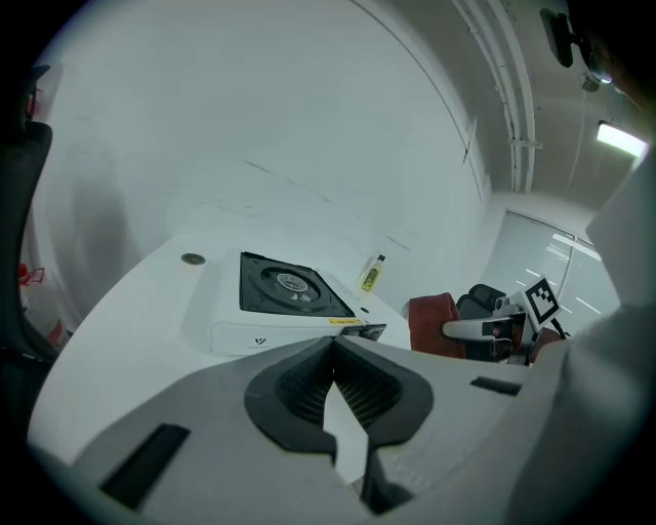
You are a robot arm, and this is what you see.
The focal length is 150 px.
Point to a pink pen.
not visible
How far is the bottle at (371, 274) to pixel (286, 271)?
~53.6 cm
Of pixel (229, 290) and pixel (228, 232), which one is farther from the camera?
pixel (228, 232)
